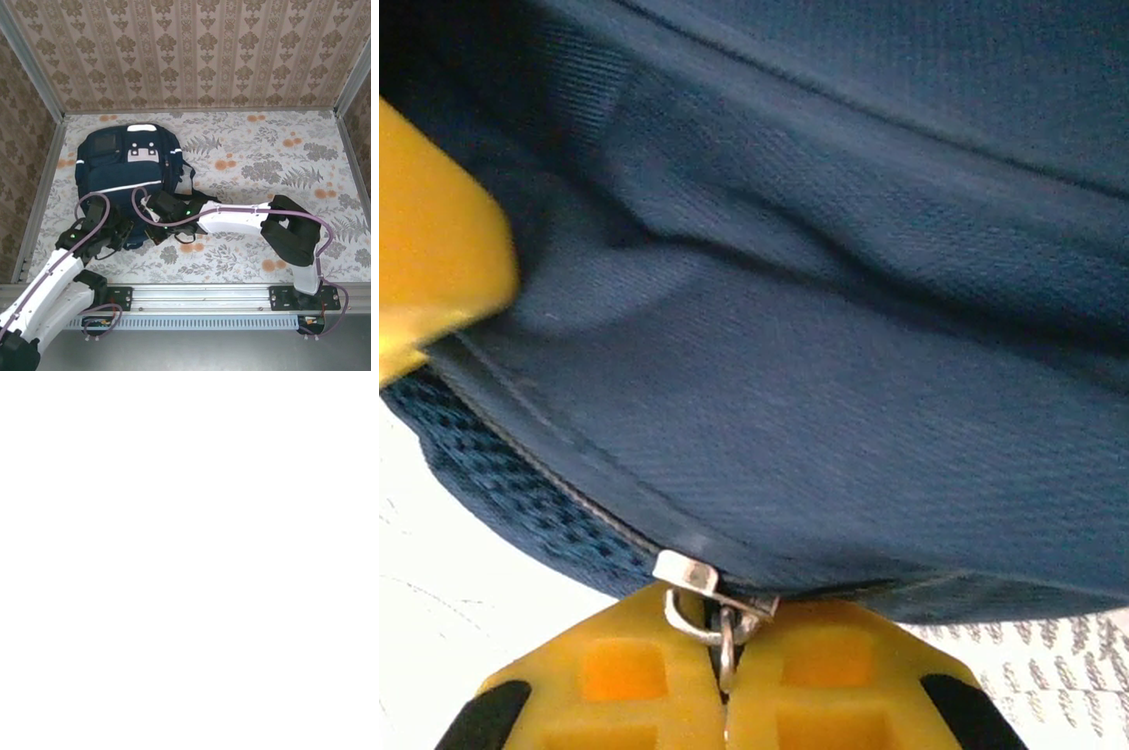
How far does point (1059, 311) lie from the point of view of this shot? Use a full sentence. The camera sees point (1059, 311) at a depth of 2.7 inches.
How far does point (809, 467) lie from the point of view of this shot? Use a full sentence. The camera sees point (809, 467) at a depth of 2.5 inches.
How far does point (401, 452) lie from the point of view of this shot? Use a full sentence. The camera sees point (401, 452) at a depth of 7.5 inches.
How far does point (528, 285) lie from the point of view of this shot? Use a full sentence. The camera sees point (528, 285) at a depth of 3.1 inches.
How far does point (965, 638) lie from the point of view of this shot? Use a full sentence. The camera sees point (965, 638) at a depth of 5.3 inches.
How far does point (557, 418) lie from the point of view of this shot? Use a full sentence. The camera sees point (557, 418) at a depth of 2.9 inches.
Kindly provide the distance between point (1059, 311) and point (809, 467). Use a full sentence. Measured point to point, point (1059, 311) and point (809, 467) are 1.3 inches apart.
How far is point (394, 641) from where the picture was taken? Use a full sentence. The camera is separated from point (394, 641) by 7.3 inches.
